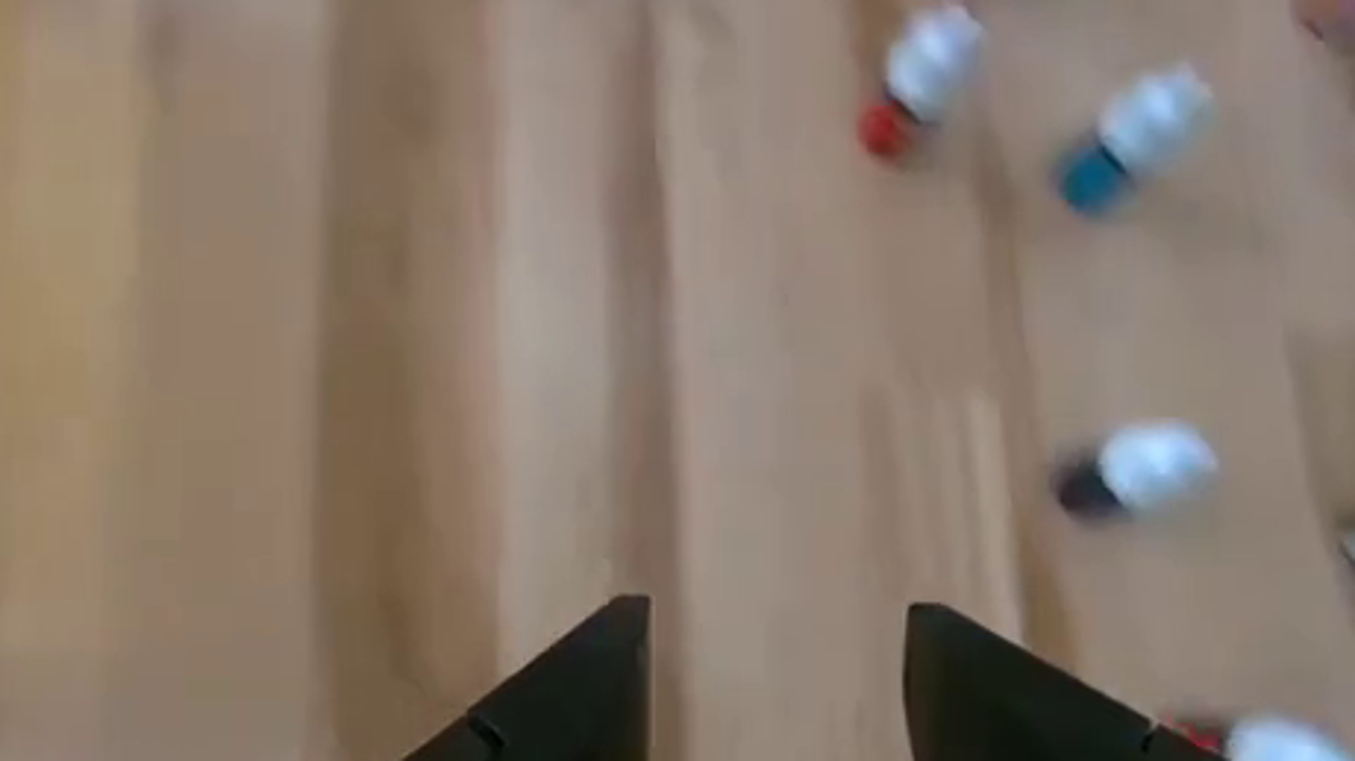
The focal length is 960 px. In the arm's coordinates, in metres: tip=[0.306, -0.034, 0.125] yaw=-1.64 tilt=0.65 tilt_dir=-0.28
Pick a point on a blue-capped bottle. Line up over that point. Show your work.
Blue-capped bottle: pixel (1156, 113)
Spot straight below the gripper: (676, 707)
Gap right in the picture ≈ 0.114 m
Gap up in the picture ≈ 0.141 m
Picture right, in the arm's axes = (cos(yaw), sin(yaw)) = (cos(-1.64), sin(-1.64)) = (-0.069, -0.998)
Picture up, in the arm's axes = (-sin(yaw), cos(yaw)) = (0.998, -0.069)
Move = gap right × picture right + gap up × picture up = 0.114 × (-0.069, -0.998) + 0.141 × (0.998, -0.069) = (0.133, -0.124) m
New position = tip + move = (0.306, -0.034) + (0.133, -0.124) = (0.439, -0.158) m
Length of the move = √(0.133² + (-0.124)²) = 0.182 m
Lined up before the move (within 0.02 m)? 0.182 ≥ 0.02, so no
